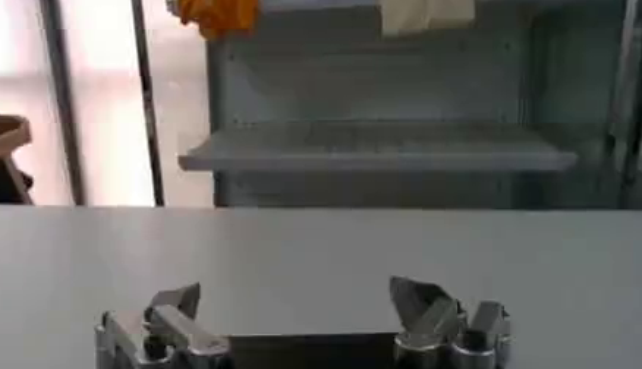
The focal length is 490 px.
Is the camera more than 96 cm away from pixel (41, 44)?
Yep.
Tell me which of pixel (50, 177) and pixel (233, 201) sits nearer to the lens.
Pixel (233, 201).
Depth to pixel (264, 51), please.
145 cm.
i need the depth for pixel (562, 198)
143 cm.
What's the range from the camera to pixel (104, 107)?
180 cm.
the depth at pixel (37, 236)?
54 cm.
